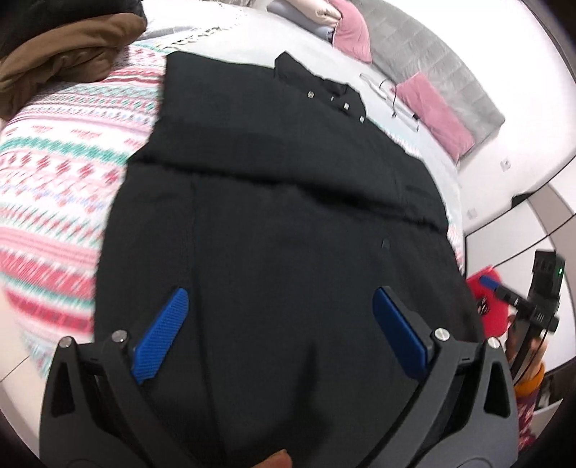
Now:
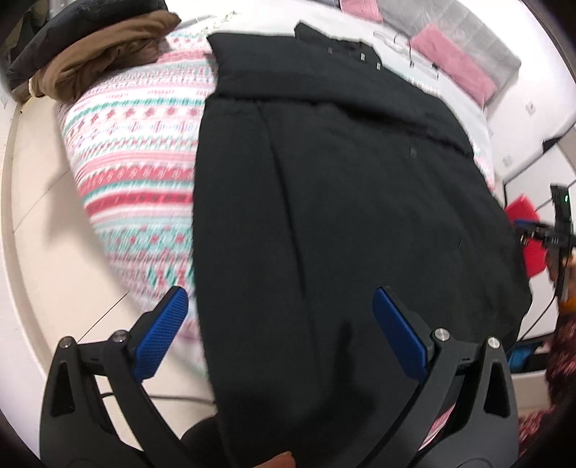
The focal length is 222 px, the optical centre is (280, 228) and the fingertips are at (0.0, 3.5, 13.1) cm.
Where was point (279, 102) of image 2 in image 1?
[223, 179]
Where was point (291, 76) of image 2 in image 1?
[247, 140]
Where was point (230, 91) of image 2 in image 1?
[161, 154]
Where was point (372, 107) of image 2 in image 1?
[348, 188]
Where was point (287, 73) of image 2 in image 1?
[244, 134]
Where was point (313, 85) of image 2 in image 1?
[276, 155]
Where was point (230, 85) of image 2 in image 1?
[164, 144]
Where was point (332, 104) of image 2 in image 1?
[296, 187]
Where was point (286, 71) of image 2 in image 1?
[243, 129]
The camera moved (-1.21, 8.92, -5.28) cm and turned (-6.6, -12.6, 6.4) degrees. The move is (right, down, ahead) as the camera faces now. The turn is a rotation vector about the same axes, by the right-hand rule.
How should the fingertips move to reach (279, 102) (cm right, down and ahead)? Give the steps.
Same point in image 1: (223, 179)
Lens distortion: too large to triangulate
Estimated depth: about 22.2 cm
Right of the camera: about -0.1 cm
Down from the camera: about -14.2 cm
From the fingertips = (right, down, depth) - fingertips = (-0.1, -14.2, 22.2) - (0.0, 3.5, 13.1) = (-0.1, -17.7, 9.1) cm
Would the fingertips close on that exact spot? no
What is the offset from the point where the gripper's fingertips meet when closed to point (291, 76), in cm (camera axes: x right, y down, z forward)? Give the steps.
Same point in image 1: (247, 140)
Lens distortion: too large to triangulate
Estimated depth: about 22.4 cm
Right of the camera: about 1.3 cm
Down from the camera: about -18.5 cm
From the fingertips = (right, down, depth) - fingertips = (1.3, -18.5, 22.4) - (0.0, 3.5, 13.1) = (1.3, -22.0, 9.3) cm
Would the fingertips close on that exact spot? no
